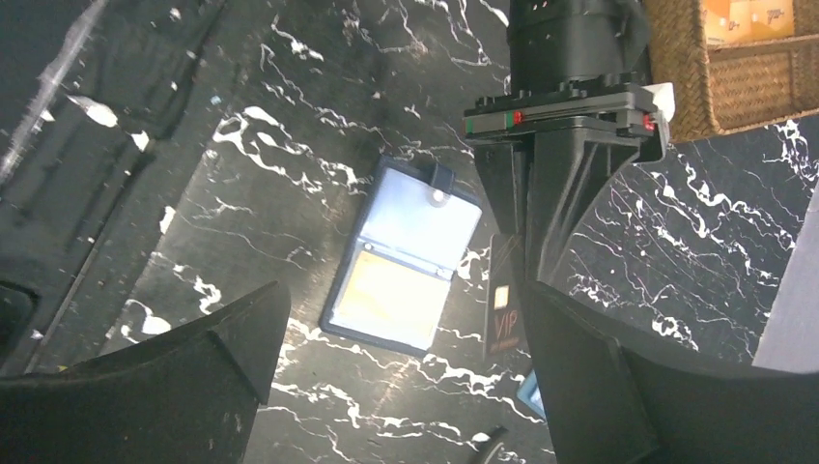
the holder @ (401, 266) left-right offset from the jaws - left by 0.4 cm
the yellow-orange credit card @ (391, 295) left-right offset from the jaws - left by 1.3 cm
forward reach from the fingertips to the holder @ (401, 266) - 13.2 cm
